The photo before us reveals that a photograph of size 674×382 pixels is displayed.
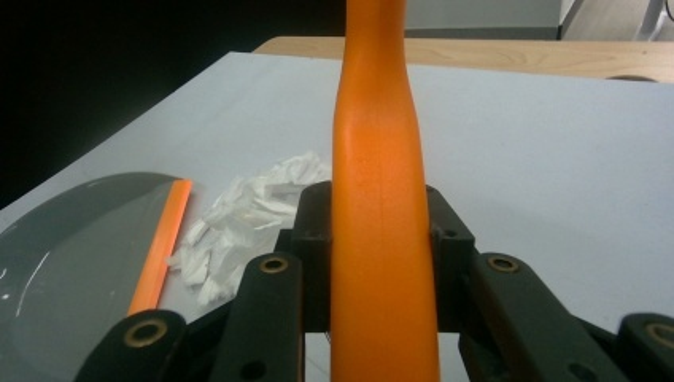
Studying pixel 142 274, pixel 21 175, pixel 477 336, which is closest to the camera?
pixel 477 336

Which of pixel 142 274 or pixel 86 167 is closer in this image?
pixel 142 274

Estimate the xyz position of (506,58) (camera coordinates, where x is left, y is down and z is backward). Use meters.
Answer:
(-0.186, -0.145, -0.376)

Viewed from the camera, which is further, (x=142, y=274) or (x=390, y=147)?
(x=142, y=274)

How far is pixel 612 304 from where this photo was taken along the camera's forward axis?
0.550ft

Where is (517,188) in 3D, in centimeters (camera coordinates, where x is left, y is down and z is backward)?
(-12.1, -0.1, -23.0)

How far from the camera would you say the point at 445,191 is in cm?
24.5

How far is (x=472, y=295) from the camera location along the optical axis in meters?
0.070

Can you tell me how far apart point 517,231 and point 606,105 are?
0.138 m

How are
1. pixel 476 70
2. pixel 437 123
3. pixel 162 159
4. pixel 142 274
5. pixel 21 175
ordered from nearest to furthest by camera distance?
pixel 142 274 < pixel 437 123 < pixel 476 70 < pixel 162 159 < pixel 21 175

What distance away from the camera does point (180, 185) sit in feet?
1.051

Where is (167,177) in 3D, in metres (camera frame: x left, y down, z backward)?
(0.175, -0.014, -0.358)

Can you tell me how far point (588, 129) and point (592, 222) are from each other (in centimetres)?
8.5

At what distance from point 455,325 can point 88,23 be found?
1.925 ft

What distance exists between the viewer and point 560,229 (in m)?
0.202

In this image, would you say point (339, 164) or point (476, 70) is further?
point (476, 70)

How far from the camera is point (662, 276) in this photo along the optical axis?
6.70 inches

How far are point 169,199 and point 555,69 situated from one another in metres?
0.390

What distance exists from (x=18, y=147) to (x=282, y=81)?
344 mm

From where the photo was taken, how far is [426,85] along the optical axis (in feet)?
1.132

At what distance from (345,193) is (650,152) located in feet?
0.804

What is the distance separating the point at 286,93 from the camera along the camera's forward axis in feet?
1.373

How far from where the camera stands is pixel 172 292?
0.830 ft
